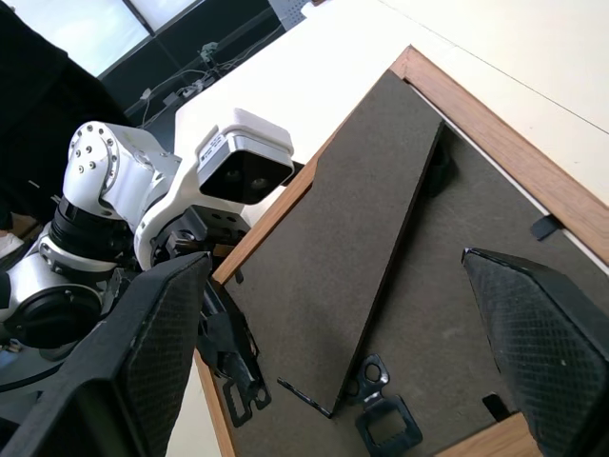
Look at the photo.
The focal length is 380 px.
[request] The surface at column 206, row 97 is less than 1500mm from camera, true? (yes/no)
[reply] yes
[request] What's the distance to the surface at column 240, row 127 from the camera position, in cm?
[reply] 19.0cm
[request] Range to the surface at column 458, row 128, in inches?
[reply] 5.0in
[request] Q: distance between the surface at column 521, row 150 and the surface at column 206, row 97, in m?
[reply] 0.668m
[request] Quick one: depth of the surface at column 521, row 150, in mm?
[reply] 111mm
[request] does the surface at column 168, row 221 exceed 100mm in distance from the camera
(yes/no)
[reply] yes
